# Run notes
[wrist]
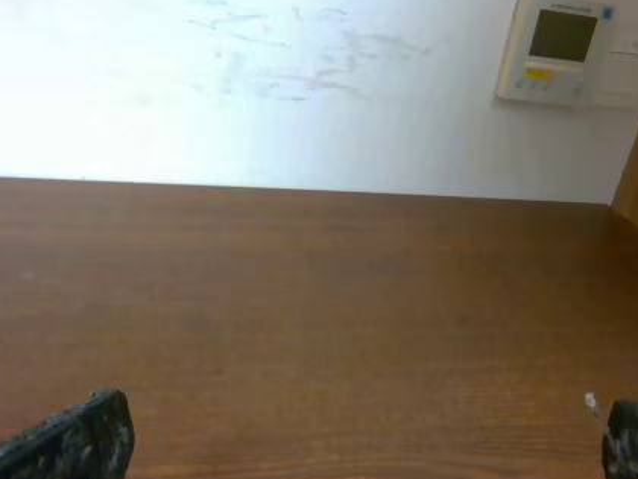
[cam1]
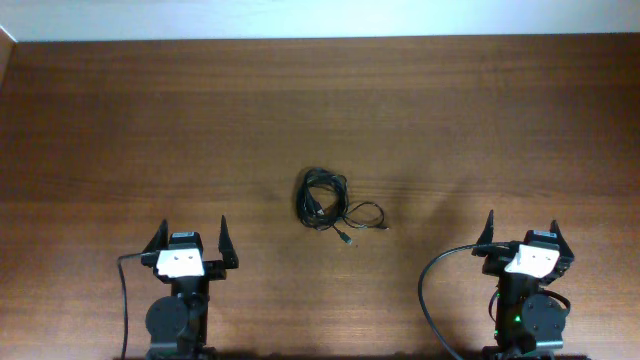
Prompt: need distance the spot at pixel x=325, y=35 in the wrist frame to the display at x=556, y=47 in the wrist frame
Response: roughly 0.293 meters

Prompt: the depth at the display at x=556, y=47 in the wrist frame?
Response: roughly 0.588 meters

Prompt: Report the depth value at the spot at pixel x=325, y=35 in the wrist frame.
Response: roughly 0.550 meters

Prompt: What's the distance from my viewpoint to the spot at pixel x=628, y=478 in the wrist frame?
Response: roughly 0.081 meters

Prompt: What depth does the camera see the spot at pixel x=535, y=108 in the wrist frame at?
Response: roughly 0.626 meters

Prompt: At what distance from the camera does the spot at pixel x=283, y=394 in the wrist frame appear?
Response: roughly 0.336 meters

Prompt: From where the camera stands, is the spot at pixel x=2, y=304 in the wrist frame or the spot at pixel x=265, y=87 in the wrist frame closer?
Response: the spot at pixel x=2, y=304 in the wrist frame

